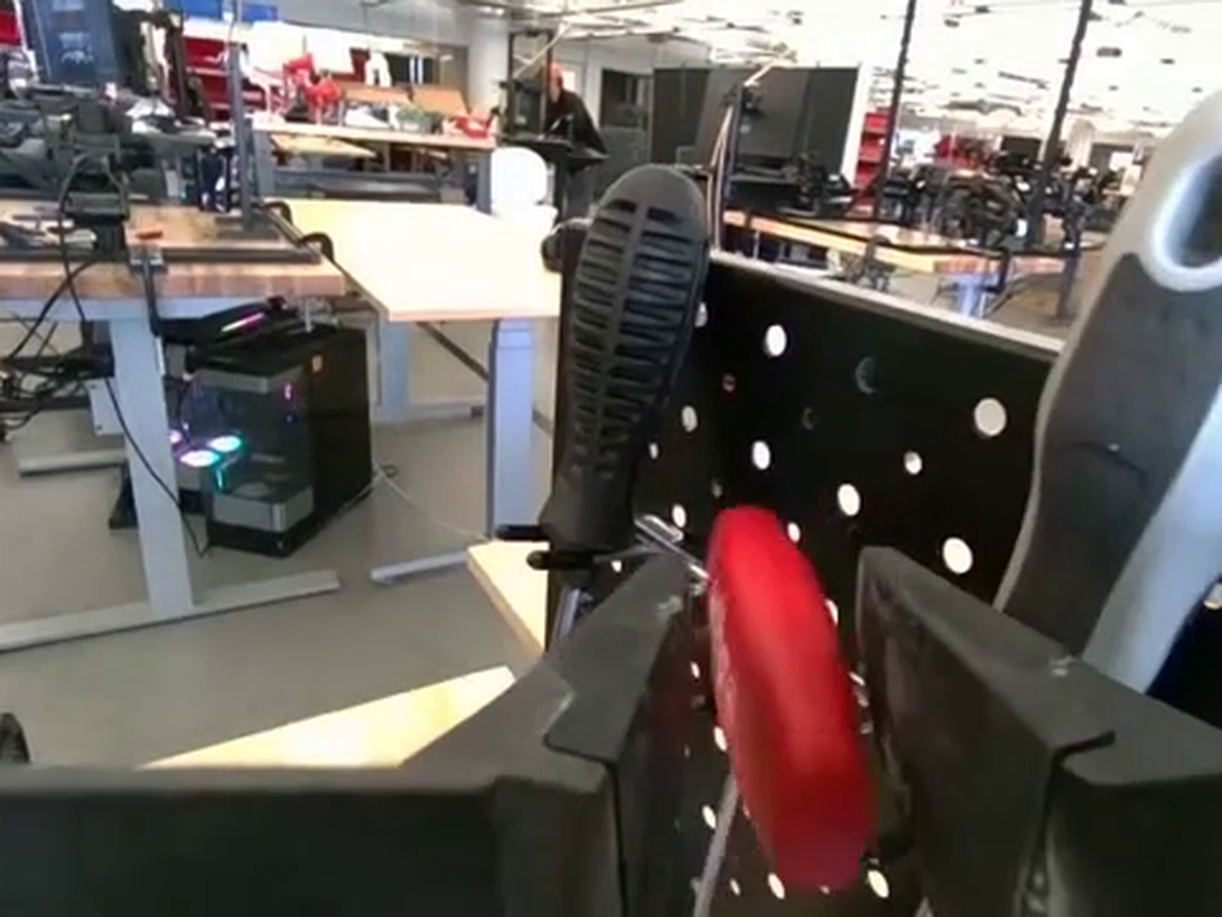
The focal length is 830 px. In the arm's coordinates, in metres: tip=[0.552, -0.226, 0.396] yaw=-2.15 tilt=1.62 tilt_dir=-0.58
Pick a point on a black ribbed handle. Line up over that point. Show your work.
Black ribbed handle: pixel (640, 266)
Spot straight below the gripper: (771, 595)
Offset right in the picture ≈ -0.024 m
Offset up in the picture ≈ 0.075 m
Picture right, in the arm's axes = (cos(yaw), sin(yaw)) = (cos(-2.15), sin(-2.15)) = (-0.547, -0.837)
Picture up, in the arm's axes = (-sin(yaw), cos(yaw)) = (0.837, -0.547)
Move = offset right × picture right + offset up × picture up = -0.024 × (-0.547, -0.837) + 0.075 × (0.837, -0.547) = (0.076, -0.021) m
New position = tip + move = (0.552, -0.226) + (0.076, -0.021) = (0.628, -0.247) m
Length of the move = √(0.076² + (-0.021)²) = 0.079 m
Lined up to begin with (within 0.02 m)? 0.079 ≥ 0.02, so no
